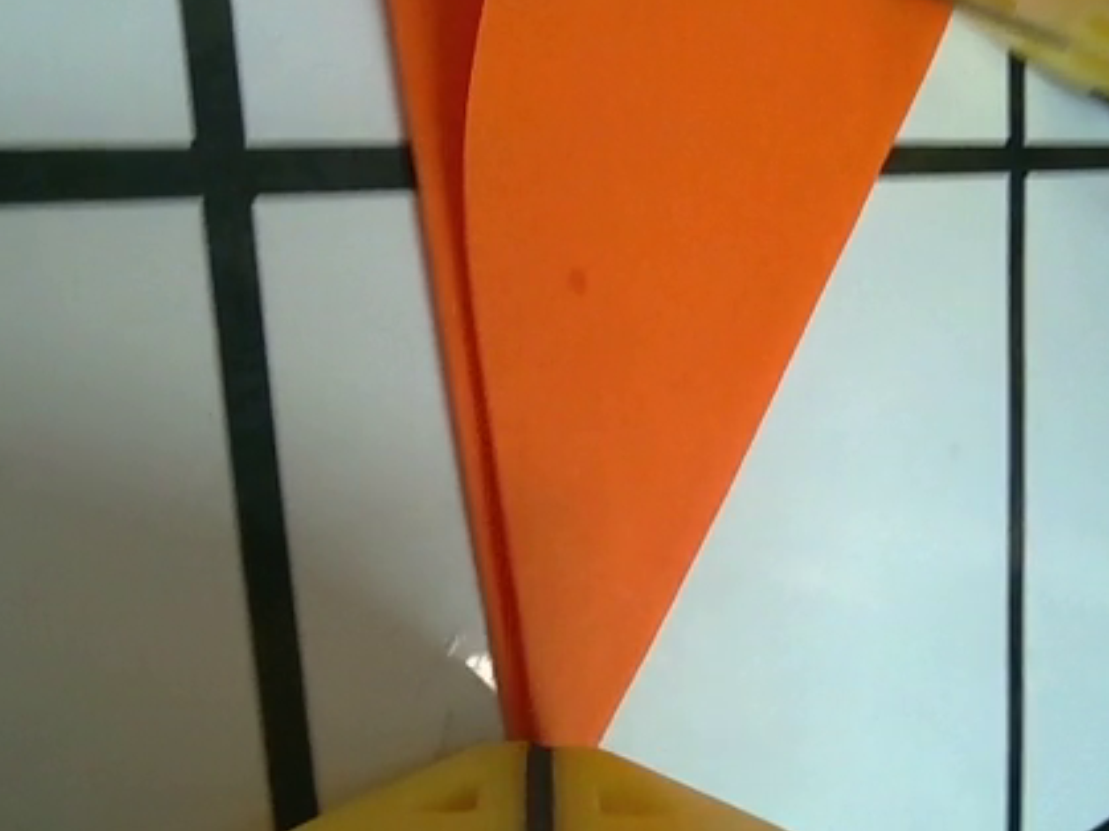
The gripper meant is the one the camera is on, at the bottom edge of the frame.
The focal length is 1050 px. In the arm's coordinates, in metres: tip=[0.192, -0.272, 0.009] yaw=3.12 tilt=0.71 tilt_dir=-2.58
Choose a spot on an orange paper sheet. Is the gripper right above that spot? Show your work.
Orange paper sheet: at (663, 54)
Where the gripper would land: (521, 788)
Error right in the picture ~ 0.015 m
Error up in the picture ~ 0.067 m
Picture right, in the arm's axes = (cos(yaw), sin(yaw)) = (cos(3.12), sin(3.12)) = (-1.000, 0.022)
Picture up, in the arm's axes = (-sin(yaw), cos(yaw)) = (-0.022, -1.000)
Move = error right * picture right + error up * picture up = 0.015 * (-1.000, 0.022) + 0.067 * (-0.022, -1.000) = (-0.016, -0.067) m
New position = tip + move = (0.192, -0.272) + (-0.016, -0.067) = (0.176, -0.339) m
Length of the move = sqrt((-0.016)**2 + (-0.067)**2) = 0.069 m
Lined up (within 0.02 m)? 0.069 >= 0.02, so no
